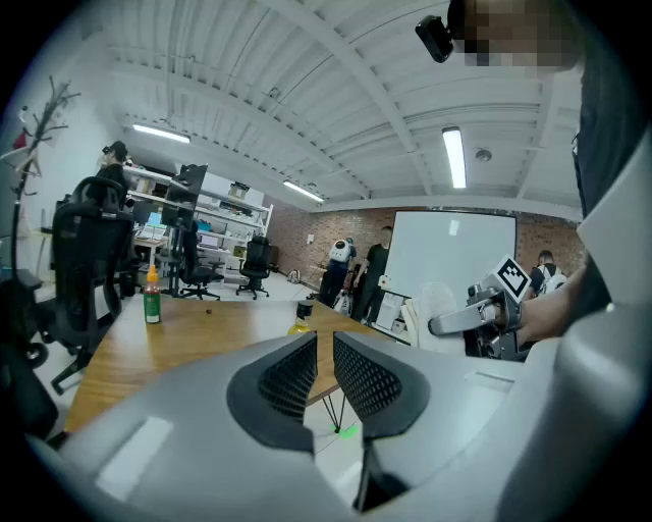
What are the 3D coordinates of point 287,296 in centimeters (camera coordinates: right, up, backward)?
(-85.4, -87.7, -337.9)

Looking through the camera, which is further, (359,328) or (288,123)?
(288,123)

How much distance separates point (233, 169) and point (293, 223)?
3.034 m

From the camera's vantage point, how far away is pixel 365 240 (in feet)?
12.053

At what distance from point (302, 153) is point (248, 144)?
1130mm

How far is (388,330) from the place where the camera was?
2516 mm

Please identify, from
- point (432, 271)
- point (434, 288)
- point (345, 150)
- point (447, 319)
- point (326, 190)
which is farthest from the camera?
point (326, 190)

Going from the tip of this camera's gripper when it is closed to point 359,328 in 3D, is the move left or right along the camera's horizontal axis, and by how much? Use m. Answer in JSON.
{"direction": "right", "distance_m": 0.158}

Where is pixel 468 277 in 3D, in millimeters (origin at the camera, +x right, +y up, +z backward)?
(1221, -174, -1034)

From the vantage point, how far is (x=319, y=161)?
2593mm

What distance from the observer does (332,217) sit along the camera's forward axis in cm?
458.1

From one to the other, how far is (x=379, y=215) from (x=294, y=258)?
10.640 ft

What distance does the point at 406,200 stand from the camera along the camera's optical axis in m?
3.072

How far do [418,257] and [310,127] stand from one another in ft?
7.841

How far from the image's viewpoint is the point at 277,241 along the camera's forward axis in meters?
6.465

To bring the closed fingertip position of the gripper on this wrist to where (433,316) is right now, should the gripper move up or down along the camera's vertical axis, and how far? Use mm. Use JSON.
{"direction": "down", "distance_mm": 32}

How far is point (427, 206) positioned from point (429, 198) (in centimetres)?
18.5

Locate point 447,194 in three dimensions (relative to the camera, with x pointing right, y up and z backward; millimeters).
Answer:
(2458, 1277, -2486)

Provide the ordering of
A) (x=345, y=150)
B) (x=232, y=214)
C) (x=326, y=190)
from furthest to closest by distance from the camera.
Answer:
(x=326, y=190), (x=232, y=214), (x=345, y=150)

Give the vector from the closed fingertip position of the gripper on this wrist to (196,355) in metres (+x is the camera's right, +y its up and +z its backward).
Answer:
(-0.338, -0.197, -0.174)

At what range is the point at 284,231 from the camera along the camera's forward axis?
6.193 metres

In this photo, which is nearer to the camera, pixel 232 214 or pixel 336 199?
pixel 232 214

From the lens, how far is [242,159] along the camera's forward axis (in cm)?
291.9

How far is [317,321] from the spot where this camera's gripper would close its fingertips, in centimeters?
65.5

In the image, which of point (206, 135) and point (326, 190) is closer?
point (206, 135)

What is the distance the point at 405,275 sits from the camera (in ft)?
4.620

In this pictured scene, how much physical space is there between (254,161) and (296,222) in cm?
287.2
